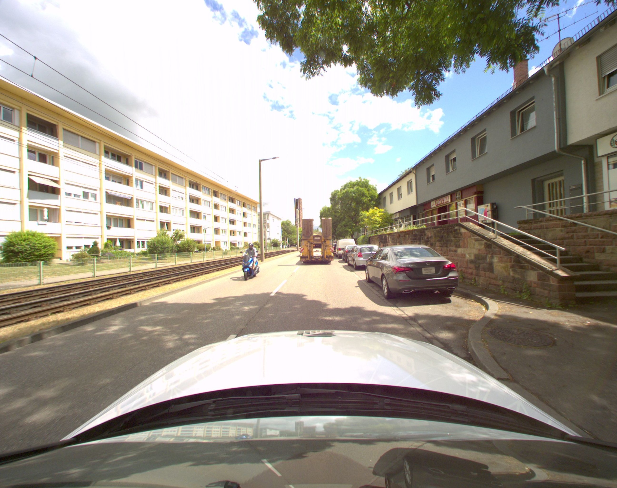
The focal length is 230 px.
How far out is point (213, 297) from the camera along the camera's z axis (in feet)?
22.9

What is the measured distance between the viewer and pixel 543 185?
1024 centimetres

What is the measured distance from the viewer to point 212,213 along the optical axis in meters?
47.0

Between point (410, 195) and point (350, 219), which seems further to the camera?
point (350, 219)

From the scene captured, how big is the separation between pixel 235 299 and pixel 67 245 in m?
27.1

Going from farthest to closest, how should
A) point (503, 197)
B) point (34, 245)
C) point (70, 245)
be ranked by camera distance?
point (70, 245) > point (34, 245) > point (503, 197)

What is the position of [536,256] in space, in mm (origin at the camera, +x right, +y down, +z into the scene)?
(5932, 368, 6124)

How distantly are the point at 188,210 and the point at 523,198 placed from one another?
42.7 m

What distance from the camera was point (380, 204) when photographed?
95.5ft

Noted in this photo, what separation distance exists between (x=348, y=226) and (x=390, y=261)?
21.5 m

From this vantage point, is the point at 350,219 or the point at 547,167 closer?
the point at 547,167

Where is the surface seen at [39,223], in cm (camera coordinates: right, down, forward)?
(-2413, -169, 2042)

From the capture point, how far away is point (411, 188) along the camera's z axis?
2148 cm

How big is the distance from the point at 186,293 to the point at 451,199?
641 inches

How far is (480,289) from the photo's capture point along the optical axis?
20.5 feet

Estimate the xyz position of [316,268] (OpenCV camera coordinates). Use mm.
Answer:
(213, 1622, 14734)

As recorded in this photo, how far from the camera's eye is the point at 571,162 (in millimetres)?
8749

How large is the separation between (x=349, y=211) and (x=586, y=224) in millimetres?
28108

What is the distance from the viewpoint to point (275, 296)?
6994mm

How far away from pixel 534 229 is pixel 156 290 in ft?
42.9

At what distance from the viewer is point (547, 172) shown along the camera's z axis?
9667mm

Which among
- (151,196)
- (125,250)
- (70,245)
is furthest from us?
(151,196)

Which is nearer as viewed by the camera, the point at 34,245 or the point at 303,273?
the point at 303,273
